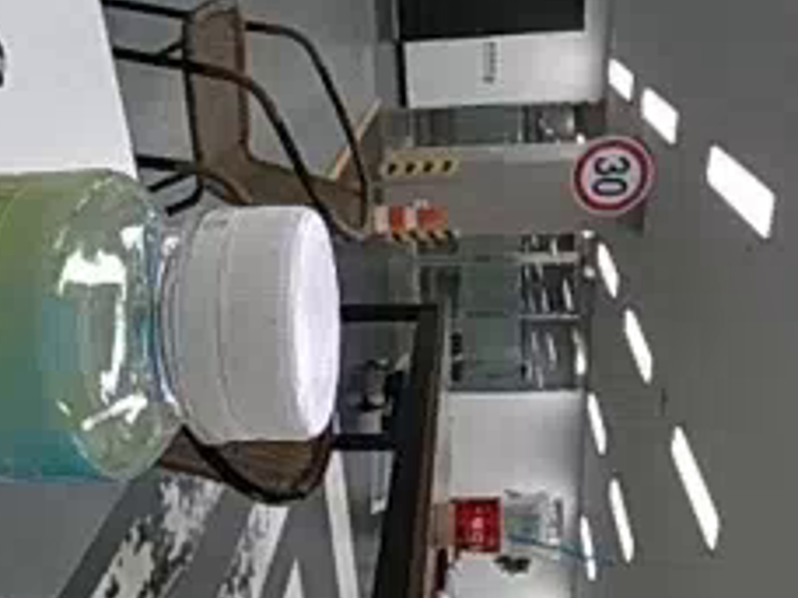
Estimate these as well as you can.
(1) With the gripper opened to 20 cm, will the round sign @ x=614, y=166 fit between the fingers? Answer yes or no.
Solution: no
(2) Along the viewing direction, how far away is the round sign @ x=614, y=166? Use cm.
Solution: Relative to the camera, the round sign @ x=614, y=166 sits at a depth of 444.8 cm.
